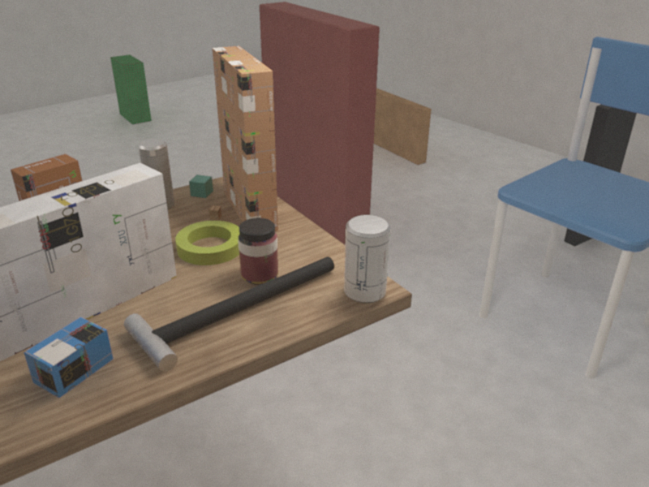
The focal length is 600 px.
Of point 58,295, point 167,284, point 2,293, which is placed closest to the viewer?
point 2,293

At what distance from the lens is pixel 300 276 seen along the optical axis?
0.949 metres

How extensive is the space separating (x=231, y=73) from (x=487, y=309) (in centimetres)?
130.0

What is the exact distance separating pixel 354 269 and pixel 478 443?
879 mm

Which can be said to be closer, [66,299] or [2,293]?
[2,293]

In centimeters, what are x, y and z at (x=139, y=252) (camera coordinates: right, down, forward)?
(-27.9, 1.4, 91.0)

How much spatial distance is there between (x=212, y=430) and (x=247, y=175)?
82.6 cm

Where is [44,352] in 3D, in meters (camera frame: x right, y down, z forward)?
(-0.346, 0.135, 0.742)

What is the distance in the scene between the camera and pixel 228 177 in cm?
118.8

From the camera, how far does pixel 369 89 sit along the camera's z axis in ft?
6.665

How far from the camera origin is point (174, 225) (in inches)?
44.68

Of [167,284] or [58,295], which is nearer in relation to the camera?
[58,295]

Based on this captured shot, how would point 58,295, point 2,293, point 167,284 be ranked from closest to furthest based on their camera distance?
1. point 2,293
2. point 58,295
3. point 167,284

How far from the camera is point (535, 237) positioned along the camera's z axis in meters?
2.478

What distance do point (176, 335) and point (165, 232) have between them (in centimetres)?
18.1

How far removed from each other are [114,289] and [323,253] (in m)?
0.350

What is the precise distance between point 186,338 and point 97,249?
0.583ft

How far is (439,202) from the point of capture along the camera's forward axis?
2.752 meters

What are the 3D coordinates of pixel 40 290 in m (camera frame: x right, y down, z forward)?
(-0.383, 0.064, 0.810)

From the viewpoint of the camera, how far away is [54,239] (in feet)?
2.621

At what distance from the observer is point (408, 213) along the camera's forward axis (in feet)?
8.722

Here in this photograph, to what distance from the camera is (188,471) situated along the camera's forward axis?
146.5 cm

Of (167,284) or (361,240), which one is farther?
(167,284)
